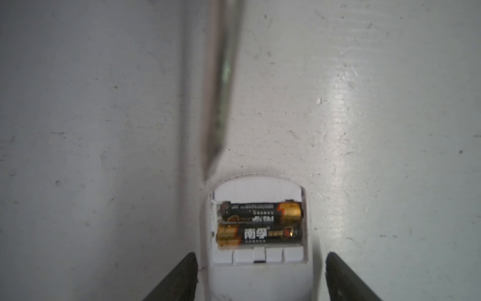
How far forward until the jaws are level with the battery located at (284, 212) (mm)? 8 millimetres
What would it take, sideways and vertically, for the arm to point at the battery located at (284, 212) (mm)? Right by 15 millimetres; up by 26 millimetres
